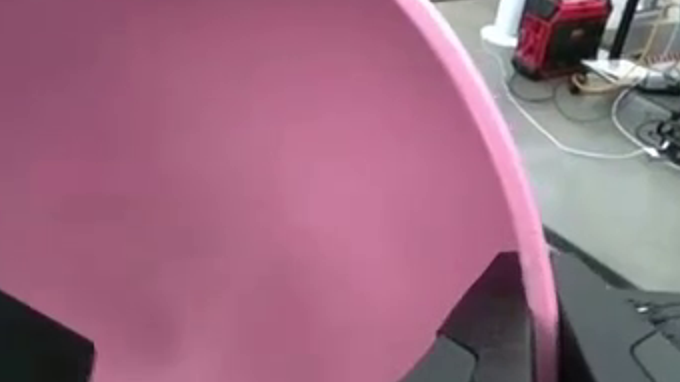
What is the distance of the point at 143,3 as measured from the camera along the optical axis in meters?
0.133

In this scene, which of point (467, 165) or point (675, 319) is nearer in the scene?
point (467, 165)

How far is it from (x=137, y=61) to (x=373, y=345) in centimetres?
7.7

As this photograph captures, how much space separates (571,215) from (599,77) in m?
1.180

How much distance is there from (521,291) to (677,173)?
9.151 feet

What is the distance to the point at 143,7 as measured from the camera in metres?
0.134

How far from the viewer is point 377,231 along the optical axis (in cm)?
13.5

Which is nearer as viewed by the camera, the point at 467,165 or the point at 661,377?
the point at 661,377

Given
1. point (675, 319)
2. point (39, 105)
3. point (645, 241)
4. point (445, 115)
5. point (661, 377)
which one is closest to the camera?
point (661, 377)

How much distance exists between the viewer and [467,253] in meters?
0.117

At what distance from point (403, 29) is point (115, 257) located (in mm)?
90

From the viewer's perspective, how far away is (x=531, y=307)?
0.265 feet

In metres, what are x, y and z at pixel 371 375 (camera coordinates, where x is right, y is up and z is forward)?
(0.007, -0.038, 0.136)

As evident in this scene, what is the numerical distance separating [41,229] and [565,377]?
0.124 metres

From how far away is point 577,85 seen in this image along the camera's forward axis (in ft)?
10.078

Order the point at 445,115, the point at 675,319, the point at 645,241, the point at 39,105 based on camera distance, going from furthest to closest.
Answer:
the point at 645,241 → the point at 675,319 → the point at 39,105 → the point at 445,115

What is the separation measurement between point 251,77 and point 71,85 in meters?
0.038

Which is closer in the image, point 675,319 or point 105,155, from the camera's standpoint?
point 105,155

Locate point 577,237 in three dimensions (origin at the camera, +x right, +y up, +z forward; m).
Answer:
(0.799, -0.157, 2.087)

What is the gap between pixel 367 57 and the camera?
119 millimetres

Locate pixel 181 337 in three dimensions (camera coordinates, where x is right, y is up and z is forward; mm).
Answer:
(-36, -34, 158)

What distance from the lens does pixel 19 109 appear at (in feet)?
0.474

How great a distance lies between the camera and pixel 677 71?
3.024m
